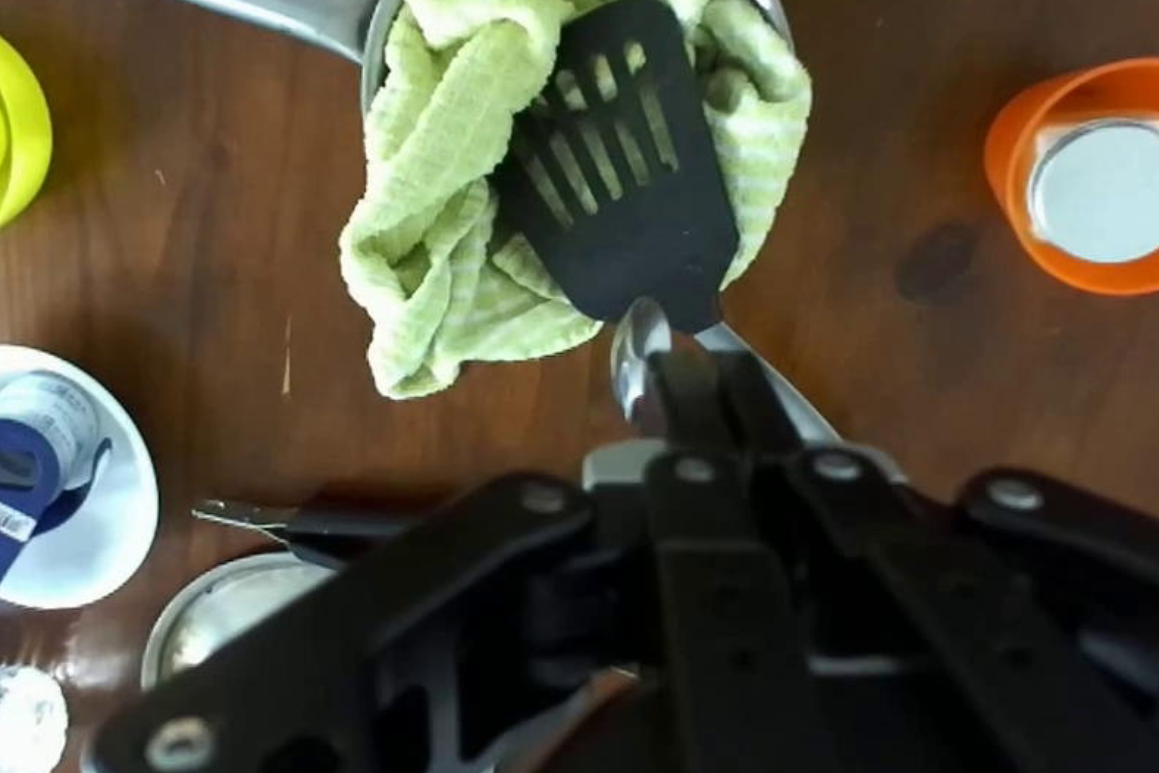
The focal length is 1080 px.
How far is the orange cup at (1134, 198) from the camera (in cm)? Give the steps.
True size ≈ 7.8 cm
Endpoints: (1104, 65), (1156, 290)
Size in the image = √((1156 − 1104)² + (290 − 65)²) = 231 px
Distance from the camera = focal length × true size ÷ size in the image = 1080 × 7.8 ÷ 231 = 36.5 cm
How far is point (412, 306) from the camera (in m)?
0.37
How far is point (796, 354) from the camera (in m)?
0.47
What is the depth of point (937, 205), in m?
0.44
